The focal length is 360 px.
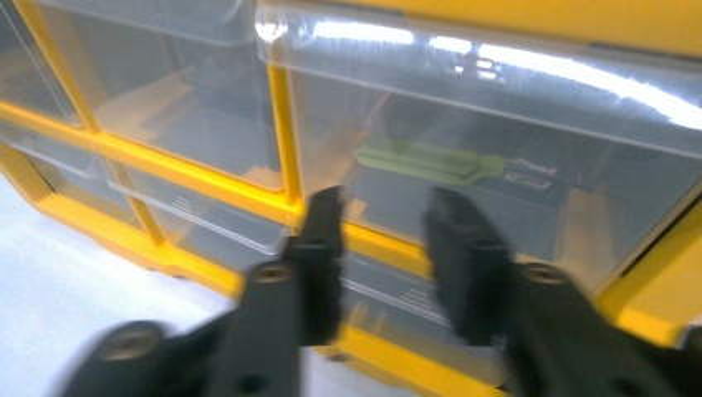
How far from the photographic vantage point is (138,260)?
0.872 ft

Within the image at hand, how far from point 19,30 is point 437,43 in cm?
19.0

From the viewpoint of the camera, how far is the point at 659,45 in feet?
0.226

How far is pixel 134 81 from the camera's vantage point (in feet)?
0.505

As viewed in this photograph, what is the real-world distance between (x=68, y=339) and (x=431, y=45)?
11.07 inches

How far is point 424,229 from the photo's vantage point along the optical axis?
110 millimetres

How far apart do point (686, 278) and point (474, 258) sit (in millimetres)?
64

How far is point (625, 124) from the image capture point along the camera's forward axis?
0.250ft

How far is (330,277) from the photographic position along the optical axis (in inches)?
3.14

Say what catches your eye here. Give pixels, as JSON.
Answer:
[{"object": "clear drawer", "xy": [497, 141]}]

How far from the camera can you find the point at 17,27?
160 mm

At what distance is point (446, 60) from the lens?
0.283 ft

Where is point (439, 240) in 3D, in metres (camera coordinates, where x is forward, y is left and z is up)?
(0.092, -0.023, -0.011)

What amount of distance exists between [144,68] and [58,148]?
11.0 centimetres

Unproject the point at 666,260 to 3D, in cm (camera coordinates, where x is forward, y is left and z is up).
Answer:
(9.3, -8.3, -1.6)

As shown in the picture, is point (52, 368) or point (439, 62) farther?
point (52, 368)

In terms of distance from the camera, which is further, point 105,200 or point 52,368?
point 105,200

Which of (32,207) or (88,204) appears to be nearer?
(88,204)
